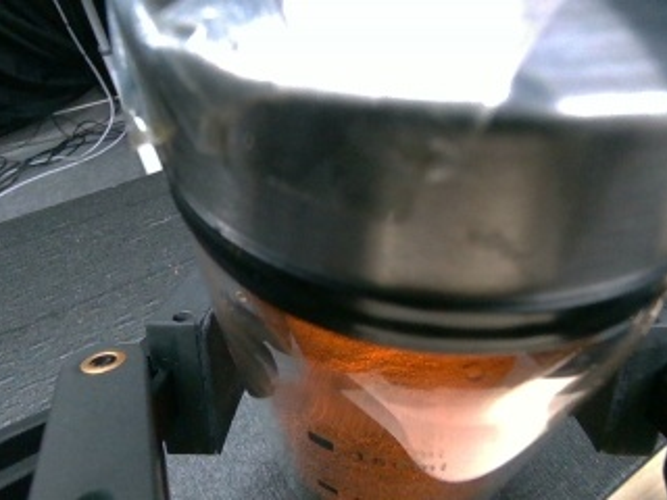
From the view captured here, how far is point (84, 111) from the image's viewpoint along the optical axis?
2.43m

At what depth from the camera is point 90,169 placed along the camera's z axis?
82.74 inches

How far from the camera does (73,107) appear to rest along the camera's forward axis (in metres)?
2.42

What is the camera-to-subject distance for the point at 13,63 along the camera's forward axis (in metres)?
2.09

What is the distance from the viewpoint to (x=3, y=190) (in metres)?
2.02

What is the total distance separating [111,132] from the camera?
230.3cm

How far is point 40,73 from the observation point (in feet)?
7.12

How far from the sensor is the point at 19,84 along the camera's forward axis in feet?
7.04

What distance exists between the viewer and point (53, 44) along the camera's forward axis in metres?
2.14
